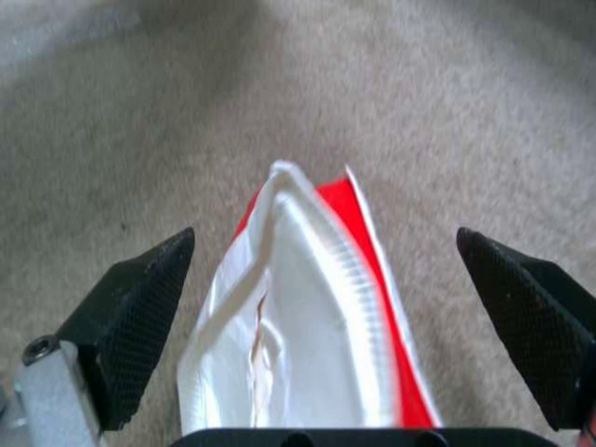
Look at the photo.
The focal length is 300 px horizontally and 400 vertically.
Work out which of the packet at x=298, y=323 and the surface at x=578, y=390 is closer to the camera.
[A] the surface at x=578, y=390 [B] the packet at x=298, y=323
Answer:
A
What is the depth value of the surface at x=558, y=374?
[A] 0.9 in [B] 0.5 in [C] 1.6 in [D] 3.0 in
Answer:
D
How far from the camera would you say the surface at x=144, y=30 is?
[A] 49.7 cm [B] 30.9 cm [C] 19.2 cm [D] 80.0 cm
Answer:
B
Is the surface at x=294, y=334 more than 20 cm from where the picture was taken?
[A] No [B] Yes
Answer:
A
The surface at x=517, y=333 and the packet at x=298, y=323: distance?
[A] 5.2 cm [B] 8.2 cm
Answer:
B
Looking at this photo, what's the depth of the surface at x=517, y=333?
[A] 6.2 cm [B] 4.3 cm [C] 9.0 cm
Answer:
C
